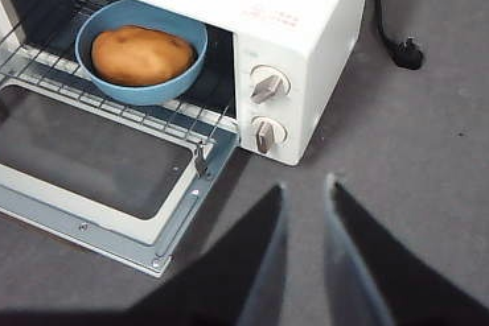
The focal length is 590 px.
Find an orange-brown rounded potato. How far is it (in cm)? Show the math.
Pixel: (131, 54)
Edges: (91, 55), (193, 55)
Span in the image = 193 − 91 = 102 px
Physical span ≈ 9.2 cm
Distance = focal length × physical span ÷ span in the image = 590 × 9.2 ÷ 102 = 53.2 cm
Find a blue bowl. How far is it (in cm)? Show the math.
Pixel: (124, 12)
Edges: (78, 34), (199, 74)
Span in the image = √((199 − 78)² + (74 − 34)²) = 127 px
Physical span ≈ 11.6 cm
Distance = focal length × physical span ÷ span in the image = 590 × 11.6 ÷ 127 = 53.9 cm
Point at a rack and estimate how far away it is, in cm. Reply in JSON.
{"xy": [33, 54], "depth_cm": 64.7}
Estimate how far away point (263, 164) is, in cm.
64.6
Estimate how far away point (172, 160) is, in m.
0.641
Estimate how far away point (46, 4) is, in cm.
63.2
